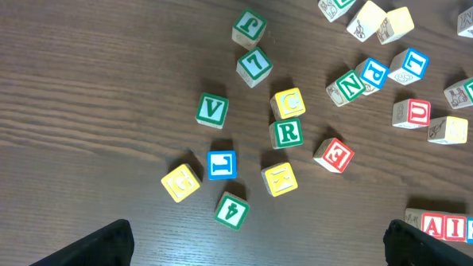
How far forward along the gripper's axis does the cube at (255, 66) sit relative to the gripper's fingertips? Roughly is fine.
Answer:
The cube at (255, 66): 23 cm.
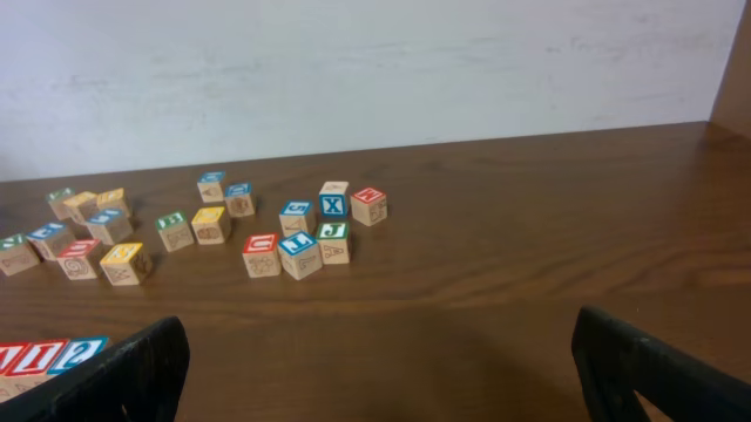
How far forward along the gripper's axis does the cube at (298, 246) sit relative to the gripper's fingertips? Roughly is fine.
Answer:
The cube at (298, 246): 24 cm.
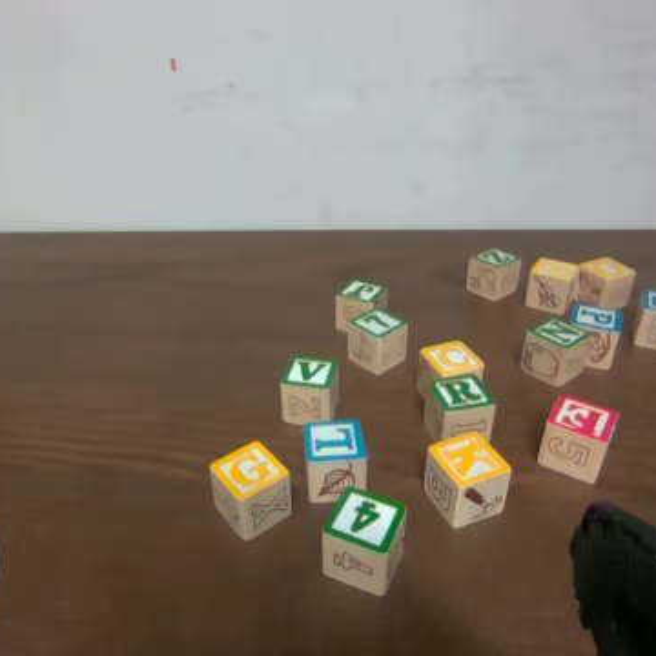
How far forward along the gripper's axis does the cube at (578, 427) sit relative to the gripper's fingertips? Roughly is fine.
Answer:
The cube at (578, 427): 18 cm.
